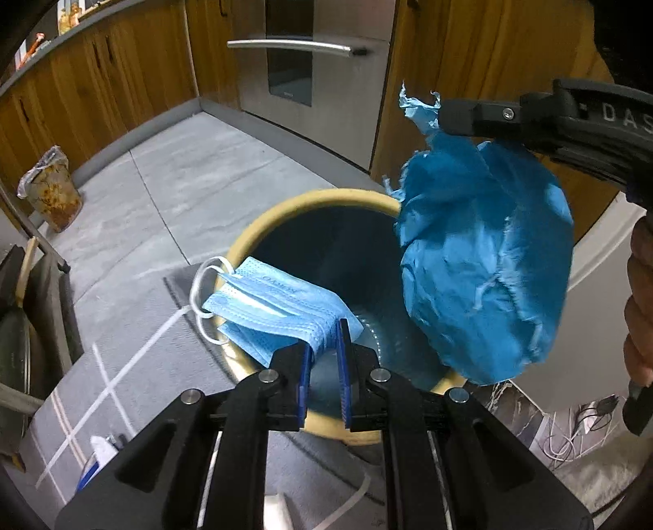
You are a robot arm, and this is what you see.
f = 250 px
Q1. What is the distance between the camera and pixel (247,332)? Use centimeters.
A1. 11.9 cm

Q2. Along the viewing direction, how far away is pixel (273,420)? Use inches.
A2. 2.6 in

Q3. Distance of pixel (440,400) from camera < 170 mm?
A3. yep

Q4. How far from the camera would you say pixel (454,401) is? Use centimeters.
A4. 6.3 cm

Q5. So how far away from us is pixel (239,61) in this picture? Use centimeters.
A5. 58.0 cm

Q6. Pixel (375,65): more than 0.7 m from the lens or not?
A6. nope

